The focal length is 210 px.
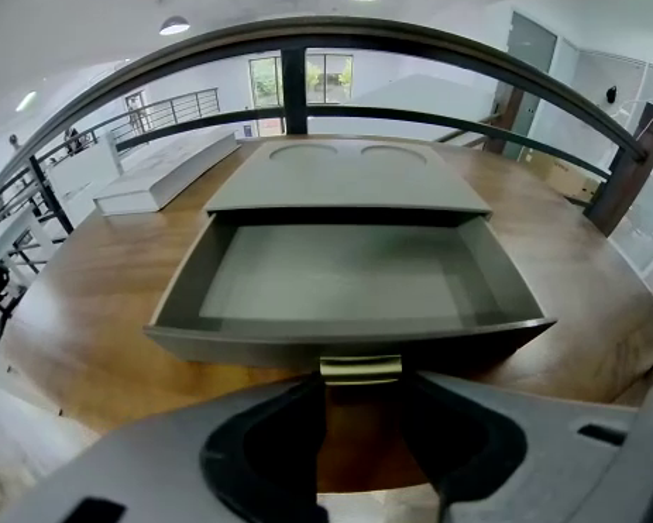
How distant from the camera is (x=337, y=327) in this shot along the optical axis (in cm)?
11.7

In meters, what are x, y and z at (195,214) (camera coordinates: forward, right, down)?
(0.256, -0.168, -0.059)

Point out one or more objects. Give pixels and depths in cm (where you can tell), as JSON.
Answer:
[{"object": "drawer", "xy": [329, 281], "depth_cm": 13.4}, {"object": "small brass-coloured handle", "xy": [360, 365]}]

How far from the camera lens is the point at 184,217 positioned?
0.834 feet

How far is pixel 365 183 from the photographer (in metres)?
0.18

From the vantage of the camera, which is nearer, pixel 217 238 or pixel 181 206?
pixel 217 238

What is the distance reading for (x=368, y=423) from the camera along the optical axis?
96 mm

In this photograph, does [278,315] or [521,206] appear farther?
[521,206]

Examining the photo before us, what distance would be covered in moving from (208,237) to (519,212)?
0.38 meters

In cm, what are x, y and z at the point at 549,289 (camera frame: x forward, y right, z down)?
(13.8, 21.0, 2.6)

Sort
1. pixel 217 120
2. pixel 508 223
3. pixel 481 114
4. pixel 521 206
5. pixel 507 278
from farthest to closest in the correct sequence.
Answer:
1. pixel 481 114
2. pixel 217 120
3. pixel 521 206
4. pixel 508 223
5. pixel 507 278

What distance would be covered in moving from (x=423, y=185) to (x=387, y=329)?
0.14m

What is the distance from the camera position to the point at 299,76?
1.544 feet

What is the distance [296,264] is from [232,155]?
0.41m

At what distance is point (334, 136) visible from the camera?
0.51m

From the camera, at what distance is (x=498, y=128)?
0.48 metres

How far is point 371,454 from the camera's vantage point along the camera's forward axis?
0.08 m

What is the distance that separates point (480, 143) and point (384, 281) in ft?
8.52
